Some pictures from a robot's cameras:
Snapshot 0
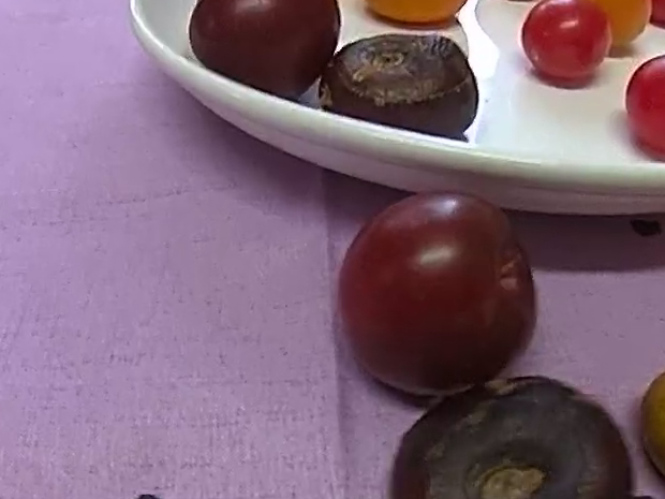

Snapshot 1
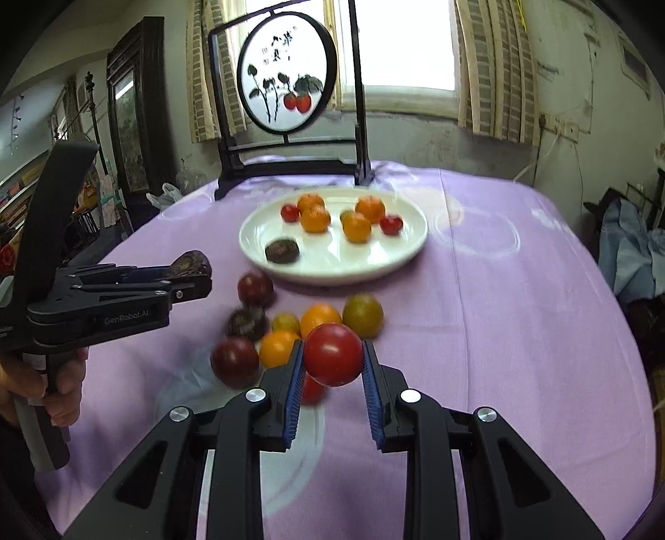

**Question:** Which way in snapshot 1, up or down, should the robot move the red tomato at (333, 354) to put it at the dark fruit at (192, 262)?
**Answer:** up

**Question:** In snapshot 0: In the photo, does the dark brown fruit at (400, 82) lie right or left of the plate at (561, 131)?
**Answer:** left

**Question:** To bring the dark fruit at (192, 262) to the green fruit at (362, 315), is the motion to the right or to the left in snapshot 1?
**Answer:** right

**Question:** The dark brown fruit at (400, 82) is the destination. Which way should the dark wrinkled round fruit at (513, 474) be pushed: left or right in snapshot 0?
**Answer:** left

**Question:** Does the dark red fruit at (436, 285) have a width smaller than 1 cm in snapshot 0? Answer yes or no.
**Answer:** No.

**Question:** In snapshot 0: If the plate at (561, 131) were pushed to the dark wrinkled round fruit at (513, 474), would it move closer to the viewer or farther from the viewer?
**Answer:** closer

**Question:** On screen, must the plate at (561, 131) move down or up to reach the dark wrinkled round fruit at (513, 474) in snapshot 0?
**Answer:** down

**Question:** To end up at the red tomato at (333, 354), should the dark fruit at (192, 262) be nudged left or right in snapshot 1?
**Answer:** right

